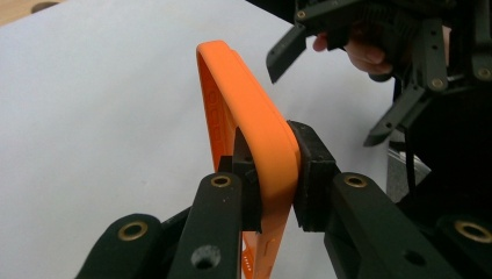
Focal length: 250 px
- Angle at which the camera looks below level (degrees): 52
